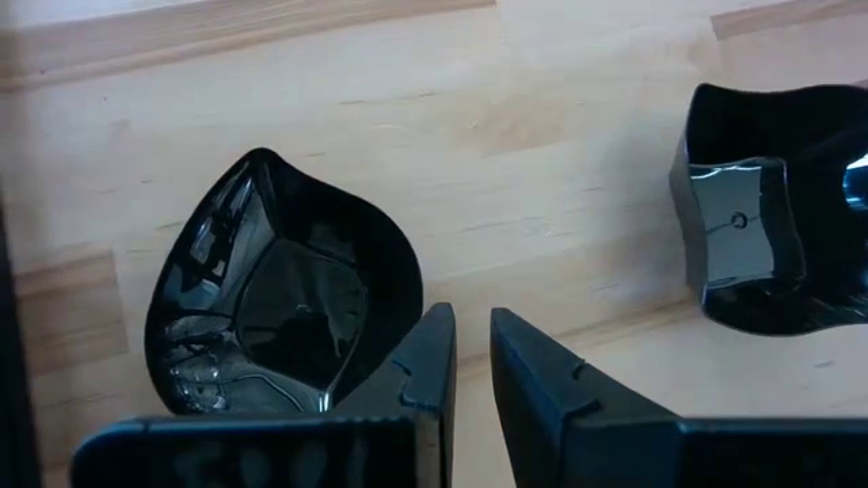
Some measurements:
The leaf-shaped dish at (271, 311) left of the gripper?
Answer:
Yes.
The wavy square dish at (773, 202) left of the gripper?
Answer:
No.
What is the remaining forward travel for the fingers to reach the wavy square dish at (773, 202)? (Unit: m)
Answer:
0.087 m.
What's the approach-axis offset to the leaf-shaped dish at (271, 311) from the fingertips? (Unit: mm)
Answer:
38 mm.
